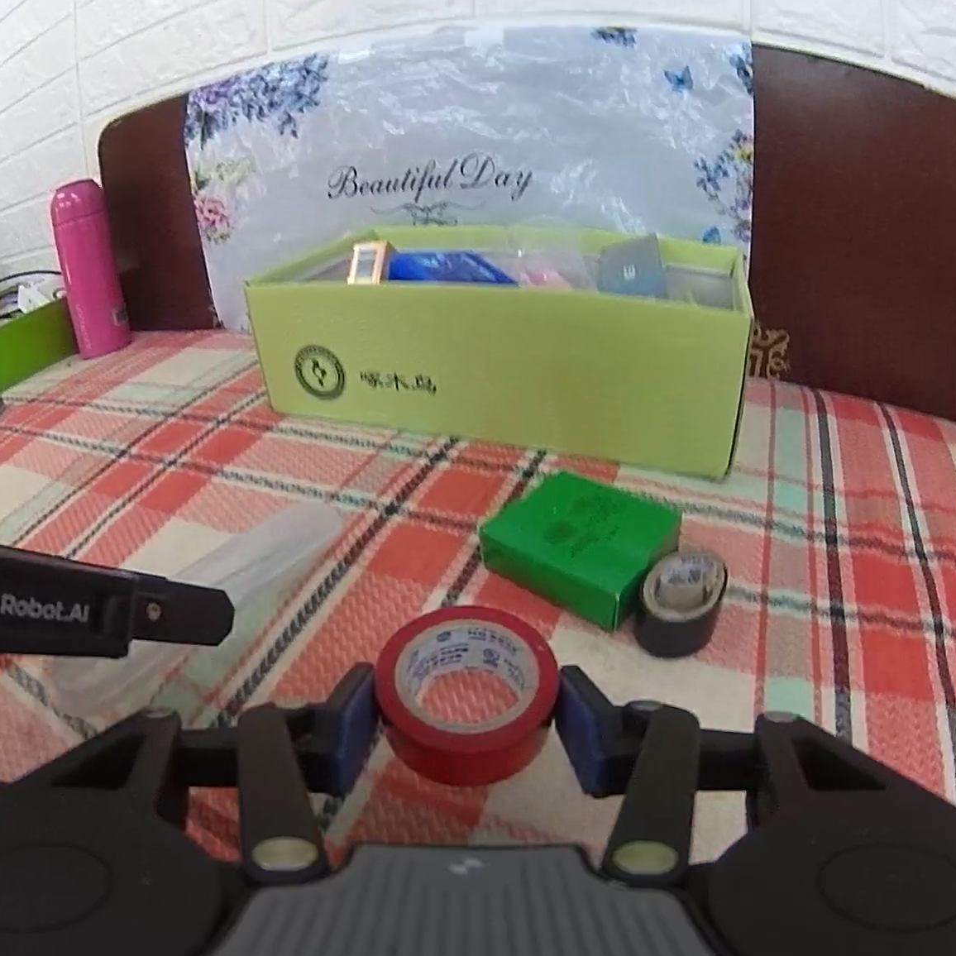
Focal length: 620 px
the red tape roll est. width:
38 mm
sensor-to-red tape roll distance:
144 mm
